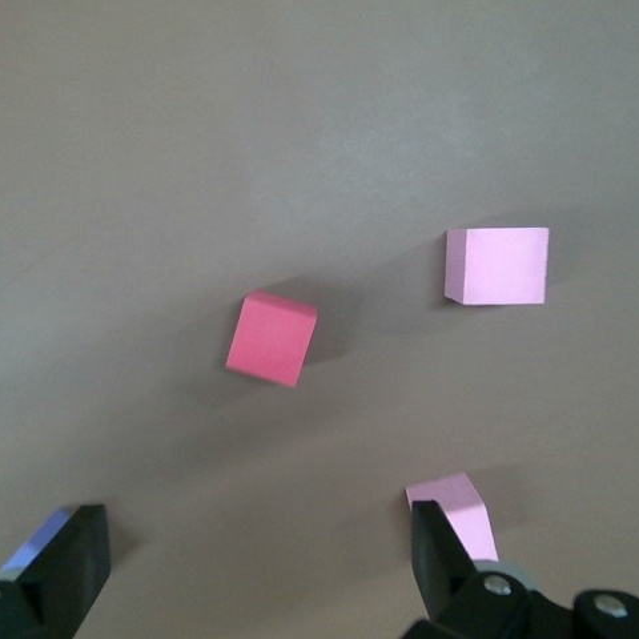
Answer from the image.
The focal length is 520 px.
To correct an aim that landed on the pink block at x=276, y=325 when the purple block at x=454, y=491 was the target, which way in the image should it move, left or right?
right
To drag the purple block at x=454, y=491 toward the centre of the photo, which way should it be pulled, left or right?
left
